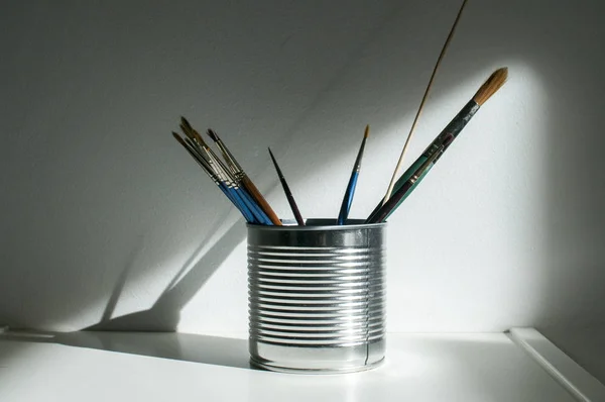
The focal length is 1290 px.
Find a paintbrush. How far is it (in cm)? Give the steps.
Position in the image: (451, 131)
Endpoints: (368, 222), (507, 69)
Size in pixels = √((507 - 368)² + (222 - 69)²) = 207 px
Actual size ≈ 14.6 cm
Depth = focal length · actual size / size in pixels = 1290 · 14.6 / 207 = 91.0 cm
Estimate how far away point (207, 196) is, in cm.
103.8
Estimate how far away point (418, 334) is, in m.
1.029
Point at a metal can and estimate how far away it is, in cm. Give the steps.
Position in the image: (317, 296)
Endpoints: (315, 371), (319, 219)
Size in pixels = √((319 - 315)² + (371 - 219)²) = 152 px
Actual size ≈ 10.5 cm
Depth = focal length · actual size / size in pixels = 1290 · 10.5 / 152 = 89.1 cm
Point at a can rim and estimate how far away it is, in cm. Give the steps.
Position in the image: (319, 225)
Endpoints: (246, 225), (386, 223)
Size in pixels = √((386 - 246)² + (225 - 223)²) = 140 px
Actual size ≈ 10.5 cm
Depth = focal length · actual size / size in pixels = 1290 · 10.5 / 140 = 96.8 cm
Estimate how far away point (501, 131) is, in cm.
101.8
